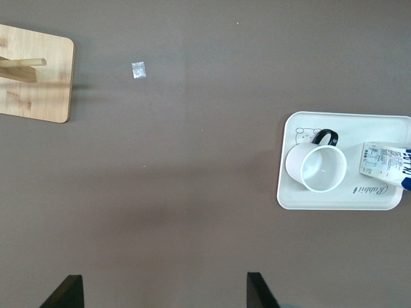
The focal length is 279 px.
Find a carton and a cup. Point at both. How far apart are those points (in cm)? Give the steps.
Carton: at (386, 161), depth ~ 56.5 cm
Cup: at (323, 168), depth ~ 61.2 cm
Gap in the image plane ~ 10.8 cm
Depth gap = 61.2 - 56.5 = 4.7 cm
Distance = sqrt(gap in the image plane**2 + depth gap**2) = sqrt(10.8**2 + 4.7**2) = 11.8 cm
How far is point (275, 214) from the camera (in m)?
0.641
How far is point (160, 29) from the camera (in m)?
0.534
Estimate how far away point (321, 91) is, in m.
0.587
